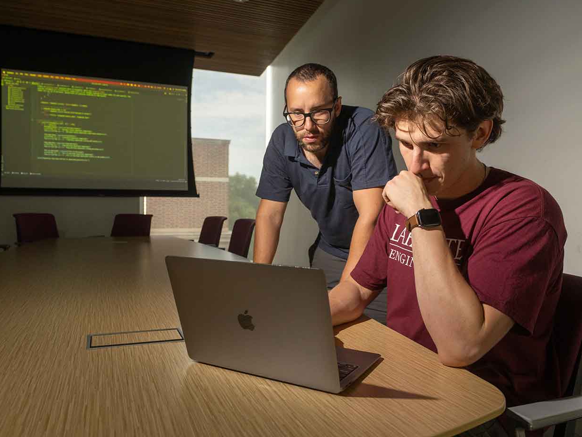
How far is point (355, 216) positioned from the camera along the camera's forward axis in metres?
2.30

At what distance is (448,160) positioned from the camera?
113 cm

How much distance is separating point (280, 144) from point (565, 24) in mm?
1649

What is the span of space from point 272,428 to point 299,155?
177cm

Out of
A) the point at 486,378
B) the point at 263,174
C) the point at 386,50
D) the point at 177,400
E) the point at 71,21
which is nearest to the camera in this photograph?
the point at 177,400

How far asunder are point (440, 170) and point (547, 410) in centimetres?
57

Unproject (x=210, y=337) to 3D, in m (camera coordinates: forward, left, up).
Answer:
(0.88, 0.16, -0.23)

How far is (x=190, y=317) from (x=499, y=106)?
0.90 metres

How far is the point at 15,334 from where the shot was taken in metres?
1.08

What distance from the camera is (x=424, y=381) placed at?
0.85 meters

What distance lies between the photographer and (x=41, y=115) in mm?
5298

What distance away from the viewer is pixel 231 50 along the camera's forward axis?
18.9 feet

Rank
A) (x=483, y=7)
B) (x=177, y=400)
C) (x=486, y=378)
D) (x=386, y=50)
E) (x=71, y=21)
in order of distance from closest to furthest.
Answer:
(x=177, y=400)
(x=486, y=378)
(x=483, y=7)
(x=386, y=50)
(x=71, y=21)

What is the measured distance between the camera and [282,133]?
242cm

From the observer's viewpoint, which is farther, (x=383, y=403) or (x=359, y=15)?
(x=359, y=15)

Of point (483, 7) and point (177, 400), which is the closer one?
point (177, 400)

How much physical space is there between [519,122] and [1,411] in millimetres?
2900

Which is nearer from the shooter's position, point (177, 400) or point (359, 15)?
point (177, 400)

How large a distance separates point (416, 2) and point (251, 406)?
3.80m

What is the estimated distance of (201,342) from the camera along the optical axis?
89 centimetres

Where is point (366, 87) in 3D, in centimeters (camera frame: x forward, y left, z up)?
(447, -74, 129)

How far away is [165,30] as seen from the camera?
17.1ft

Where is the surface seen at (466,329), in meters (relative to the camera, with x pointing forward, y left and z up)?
(0.93, -0.36, -0.23)
